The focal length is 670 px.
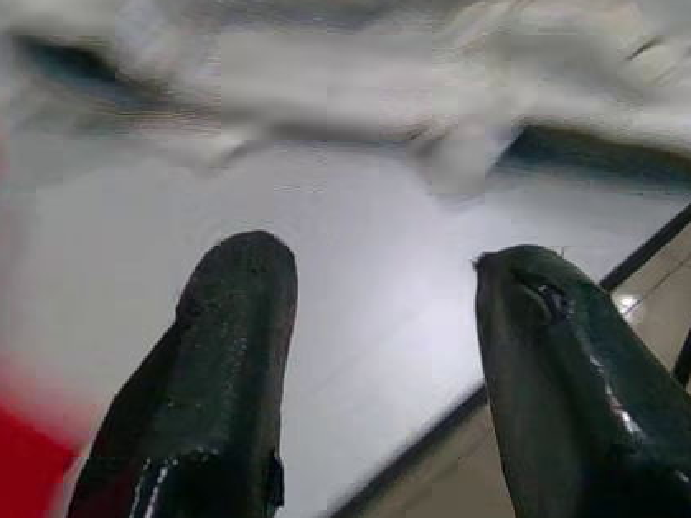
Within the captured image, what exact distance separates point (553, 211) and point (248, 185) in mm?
149

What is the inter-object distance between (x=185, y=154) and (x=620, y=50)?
0.24m

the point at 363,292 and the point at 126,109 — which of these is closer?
the point at 363,292

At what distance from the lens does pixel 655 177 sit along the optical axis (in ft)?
1.10

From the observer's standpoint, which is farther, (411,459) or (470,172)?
(470,172)

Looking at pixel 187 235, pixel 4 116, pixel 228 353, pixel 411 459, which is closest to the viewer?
pixel 228 353

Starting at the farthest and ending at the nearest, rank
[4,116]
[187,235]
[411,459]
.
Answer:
[4,116] > [187,235] > [411,459]

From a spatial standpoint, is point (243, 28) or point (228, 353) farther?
point (243, 28)

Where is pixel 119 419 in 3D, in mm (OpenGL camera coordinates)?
(-22, -15, -65)

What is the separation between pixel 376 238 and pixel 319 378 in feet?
0.28

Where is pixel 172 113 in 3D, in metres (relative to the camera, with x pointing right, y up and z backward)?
(-0.097, 0.081, -0.368)

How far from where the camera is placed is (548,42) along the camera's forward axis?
1.199ft

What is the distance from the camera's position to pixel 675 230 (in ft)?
1.00

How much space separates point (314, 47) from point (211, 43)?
0.06 meters

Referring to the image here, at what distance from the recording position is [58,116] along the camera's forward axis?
39.5 cm

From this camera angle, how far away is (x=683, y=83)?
0.34 metres

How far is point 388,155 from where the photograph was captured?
1.166 feet

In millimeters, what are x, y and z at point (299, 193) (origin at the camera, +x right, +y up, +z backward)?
(-23, 32, -331)

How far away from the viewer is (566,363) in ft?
0.23

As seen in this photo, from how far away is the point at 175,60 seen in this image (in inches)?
14.50

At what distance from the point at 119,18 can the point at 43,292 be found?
166 mm

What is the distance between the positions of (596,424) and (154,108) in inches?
13.65

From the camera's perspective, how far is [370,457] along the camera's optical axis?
0.21 meters
